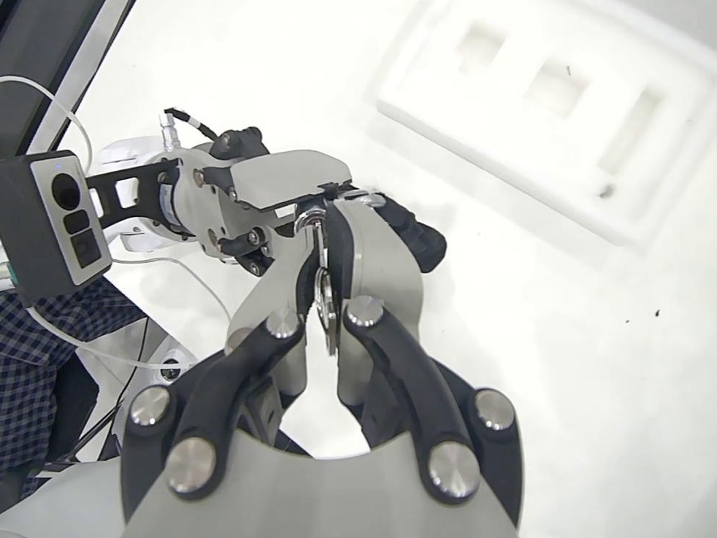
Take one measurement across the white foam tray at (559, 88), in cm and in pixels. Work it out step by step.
Actual size ≈ 31.6 cm
Edge pixels: (425, 12), (696, 164)
Apparent size = √((696 - 425)² + (164 - 12)²) = 311 px
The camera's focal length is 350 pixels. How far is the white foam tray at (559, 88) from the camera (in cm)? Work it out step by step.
Depth = focal length × actual size / apparent size = 350 × 31.6 / 311 = 35.6 cm
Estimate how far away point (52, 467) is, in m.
0.659
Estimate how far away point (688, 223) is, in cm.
33.8
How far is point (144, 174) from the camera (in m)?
0.250
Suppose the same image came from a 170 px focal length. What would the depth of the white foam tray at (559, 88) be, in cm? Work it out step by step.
Depth = focal length × actual size / apparent size = 170 × 31.6 / 311 = 17.3 cm
